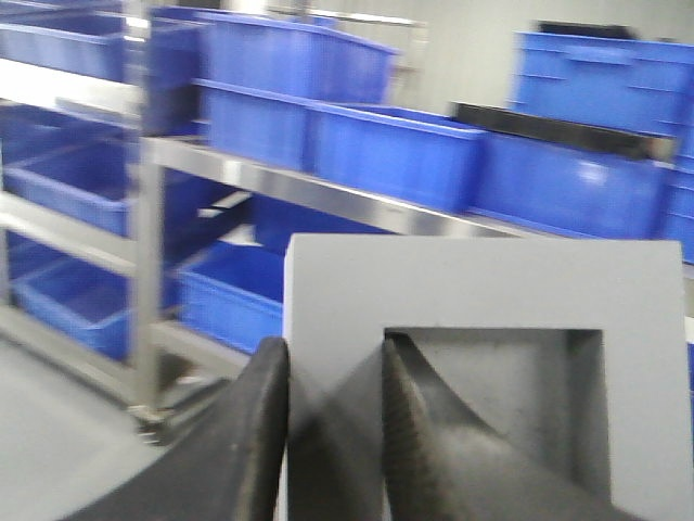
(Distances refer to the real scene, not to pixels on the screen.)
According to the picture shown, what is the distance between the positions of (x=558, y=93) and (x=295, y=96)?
54.7 cm

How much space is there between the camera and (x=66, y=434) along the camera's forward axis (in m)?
1.59

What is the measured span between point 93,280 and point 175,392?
0.62 m

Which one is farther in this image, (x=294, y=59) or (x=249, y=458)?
(x=294, y=59)

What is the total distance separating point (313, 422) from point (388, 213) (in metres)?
0.92

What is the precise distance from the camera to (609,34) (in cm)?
111.5

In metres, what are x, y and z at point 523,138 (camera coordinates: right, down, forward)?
(0.361, -0.190, 1.029)

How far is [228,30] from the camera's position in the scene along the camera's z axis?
125.2cm

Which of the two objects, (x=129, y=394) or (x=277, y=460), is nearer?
(x=277, y=460)

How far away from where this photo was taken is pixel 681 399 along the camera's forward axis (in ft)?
0.39

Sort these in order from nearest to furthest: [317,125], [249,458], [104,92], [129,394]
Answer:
[249,458] → [317,125] → [104,92] → [129,394]

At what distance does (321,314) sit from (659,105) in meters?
1.07

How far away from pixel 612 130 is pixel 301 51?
2.085 ft

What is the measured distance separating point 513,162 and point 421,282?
1.00 m

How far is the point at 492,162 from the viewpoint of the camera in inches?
42.06

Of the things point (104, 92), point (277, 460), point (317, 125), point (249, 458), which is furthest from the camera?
point (104, 92)

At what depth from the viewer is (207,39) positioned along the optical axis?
127.3 centimetres

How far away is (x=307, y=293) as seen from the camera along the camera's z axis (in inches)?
4.56

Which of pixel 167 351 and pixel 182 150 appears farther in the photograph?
pixel 167 351

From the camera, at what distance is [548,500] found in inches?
2.45

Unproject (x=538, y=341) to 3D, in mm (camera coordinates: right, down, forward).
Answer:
(48, 25, 127)

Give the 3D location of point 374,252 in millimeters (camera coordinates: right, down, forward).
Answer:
(9, 3, 119)

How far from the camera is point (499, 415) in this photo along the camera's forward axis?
0.13 meters
